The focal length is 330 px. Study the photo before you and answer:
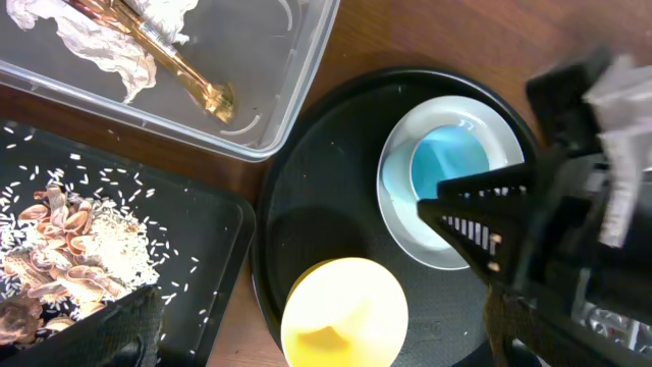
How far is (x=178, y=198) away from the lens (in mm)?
302

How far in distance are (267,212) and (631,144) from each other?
0.871 ft

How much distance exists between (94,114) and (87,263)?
0.418ft

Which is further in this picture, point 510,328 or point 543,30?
point 543,30

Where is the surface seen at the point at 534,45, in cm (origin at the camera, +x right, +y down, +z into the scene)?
(26.3, -17.7, 41.6)

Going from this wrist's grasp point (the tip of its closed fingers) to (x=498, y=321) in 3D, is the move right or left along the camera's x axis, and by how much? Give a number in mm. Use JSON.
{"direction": "right", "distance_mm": 47}

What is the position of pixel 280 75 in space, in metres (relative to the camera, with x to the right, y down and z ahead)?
(-0.045, -0.106, 0.322)

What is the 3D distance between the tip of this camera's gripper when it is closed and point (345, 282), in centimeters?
25.0

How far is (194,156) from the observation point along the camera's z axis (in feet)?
1.009

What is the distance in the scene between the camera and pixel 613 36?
45.2cm

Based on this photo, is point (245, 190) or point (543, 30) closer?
point (245, 190)

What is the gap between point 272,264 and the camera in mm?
326

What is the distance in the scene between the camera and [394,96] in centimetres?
35.9

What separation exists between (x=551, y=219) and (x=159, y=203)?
296 millimetres

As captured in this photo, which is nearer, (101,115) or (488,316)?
(488,316)

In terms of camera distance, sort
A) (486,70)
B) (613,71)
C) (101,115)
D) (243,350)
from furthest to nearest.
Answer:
(486,70), (243,350), (101,115), (613,71)

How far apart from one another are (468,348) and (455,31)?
0.372m

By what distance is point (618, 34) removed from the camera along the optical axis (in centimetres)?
45.5

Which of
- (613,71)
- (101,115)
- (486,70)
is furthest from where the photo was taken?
(486,70)

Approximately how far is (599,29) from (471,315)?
0.421 metres

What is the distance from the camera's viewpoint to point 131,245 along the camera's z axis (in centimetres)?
29.0

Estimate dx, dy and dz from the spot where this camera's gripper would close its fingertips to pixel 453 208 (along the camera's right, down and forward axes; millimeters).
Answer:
(78, -19, 107)

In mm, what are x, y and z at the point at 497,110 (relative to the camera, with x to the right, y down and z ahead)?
(195, -84, 376)

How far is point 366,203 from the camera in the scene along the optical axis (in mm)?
353

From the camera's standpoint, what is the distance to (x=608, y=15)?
1.474 feet

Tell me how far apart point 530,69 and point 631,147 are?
335mm

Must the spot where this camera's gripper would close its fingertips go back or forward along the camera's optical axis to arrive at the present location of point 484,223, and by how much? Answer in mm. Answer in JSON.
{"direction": "forward", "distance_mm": 89}
